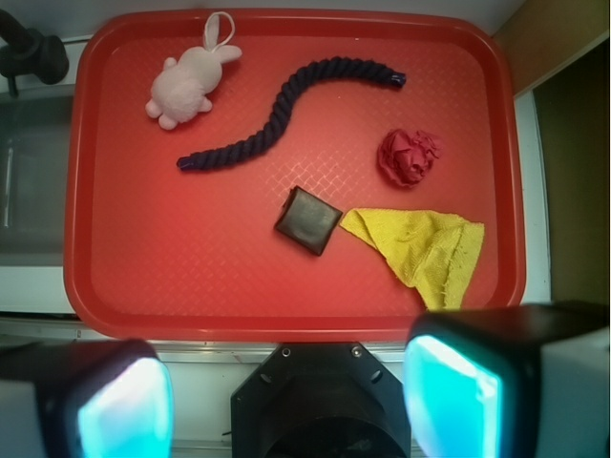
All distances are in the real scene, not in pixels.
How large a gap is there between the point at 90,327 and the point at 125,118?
18.6 cm

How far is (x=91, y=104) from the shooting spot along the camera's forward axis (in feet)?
0.880

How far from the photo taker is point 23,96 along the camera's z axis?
0.899ft

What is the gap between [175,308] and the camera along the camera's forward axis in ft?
0.858

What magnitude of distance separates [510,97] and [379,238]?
188 millimetres

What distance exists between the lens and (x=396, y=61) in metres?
0.293

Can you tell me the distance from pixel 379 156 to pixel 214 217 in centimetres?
15.4

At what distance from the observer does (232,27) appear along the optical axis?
27.7 cm

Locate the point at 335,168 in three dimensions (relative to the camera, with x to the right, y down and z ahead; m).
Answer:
(0.040, -0.058, 0.279)

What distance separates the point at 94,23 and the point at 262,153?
0.680ft

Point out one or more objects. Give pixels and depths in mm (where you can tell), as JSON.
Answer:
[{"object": "pink bunny", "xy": [185, 86], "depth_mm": 258}, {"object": "red tray", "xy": [85, 247], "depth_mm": 259}, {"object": "dark rope", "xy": [286, 109]}]

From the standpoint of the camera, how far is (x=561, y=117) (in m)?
0.269

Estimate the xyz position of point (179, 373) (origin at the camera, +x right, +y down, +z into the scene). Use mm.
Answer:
(-93, 118, 260)

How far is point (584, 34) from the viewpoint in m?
0.196

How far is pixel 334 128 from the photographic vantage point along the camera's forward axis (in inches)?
11.14
